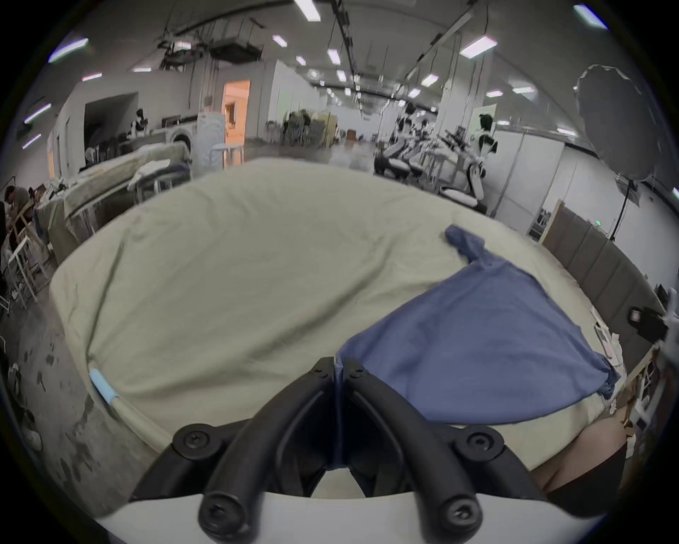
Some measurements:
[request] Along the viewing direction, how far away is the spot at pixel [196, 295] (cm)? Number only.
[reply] 20.0
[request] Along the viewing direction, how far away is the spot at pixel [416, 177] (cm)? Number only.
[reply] 441.8
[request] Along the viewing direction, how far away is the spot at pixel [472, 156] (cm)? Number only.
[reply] 184.4
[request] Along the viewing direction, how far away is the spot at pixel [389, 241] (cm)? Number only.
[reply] 39.1
